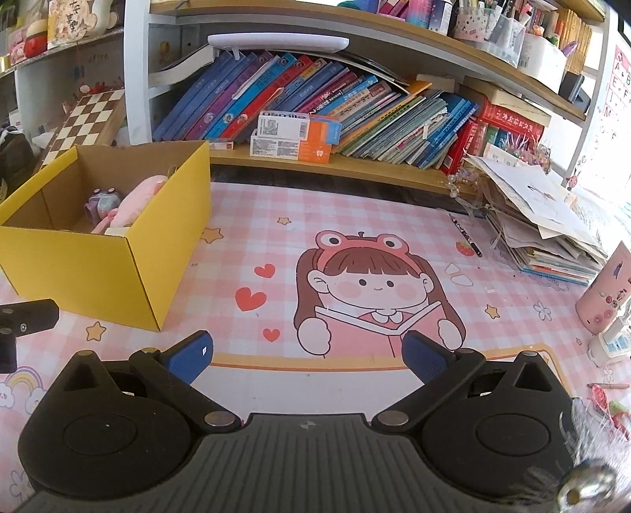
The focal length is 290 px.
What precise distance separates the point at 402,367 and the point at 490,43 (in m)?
0.530

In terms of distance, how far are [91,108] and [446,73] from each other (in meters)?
0.814

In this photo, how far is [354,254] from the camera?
1.309 feet

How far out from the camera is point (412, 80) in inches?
20.20

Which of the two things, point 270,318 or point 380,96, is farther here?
point 380,96

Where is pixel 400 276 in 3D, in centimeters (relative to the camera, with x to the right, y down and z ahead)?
(12.6, 1.9, 37.7)

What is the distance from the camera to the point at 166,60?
1.581 feet

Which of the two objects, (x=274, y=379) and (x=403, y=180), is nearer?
(x=274, y=379)

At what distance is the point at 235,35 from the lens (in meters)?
0.330

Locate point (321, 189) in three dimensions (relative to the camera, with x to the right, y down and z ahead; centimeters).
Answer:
(3.2, -14.0, 55.5)

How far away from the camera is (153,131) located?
0.516 m

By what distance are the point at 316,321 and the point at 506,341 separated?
254 millimetres

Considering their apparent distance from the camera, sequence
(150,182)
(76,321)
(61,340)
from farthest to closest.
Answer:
(150,182) > (76,321) > (61,340)

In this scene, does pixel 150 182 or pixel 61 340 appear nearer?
pixel 61 340

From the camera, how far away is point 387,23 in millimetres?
339

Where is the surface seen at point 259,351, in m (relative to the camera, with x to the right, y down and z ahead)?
(-0.044, 0.085, 0.270)

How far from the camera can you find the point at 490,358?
288 millimetres

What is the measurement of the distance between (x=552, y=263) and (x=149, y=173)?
0.700 metres

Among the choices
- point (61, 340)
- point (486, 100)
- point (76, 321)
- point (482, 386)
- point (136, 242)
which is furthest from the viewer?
point (486, 100)

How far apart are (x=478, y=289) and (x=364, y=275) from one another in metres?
0.182

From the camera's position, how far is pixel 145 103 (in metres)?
0.399

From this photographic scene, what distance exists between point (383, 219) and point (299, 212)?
0.469 ft

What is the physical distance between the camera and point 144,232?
0.706 feet
